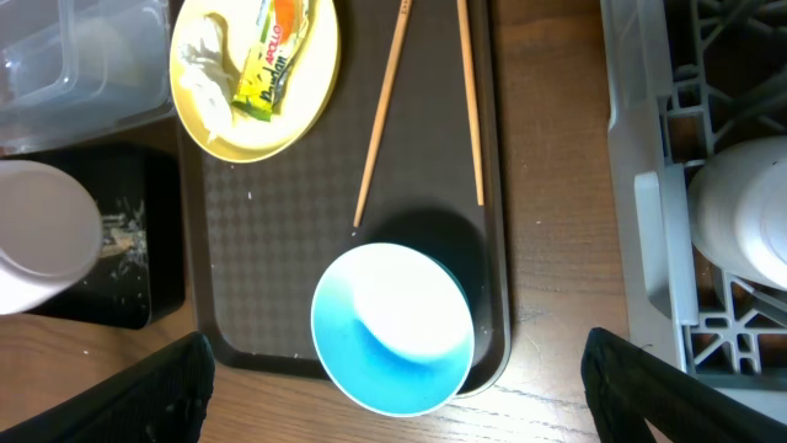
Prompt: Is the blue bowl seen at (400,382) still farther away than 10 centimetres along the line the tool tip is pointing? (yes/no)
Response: Yes.

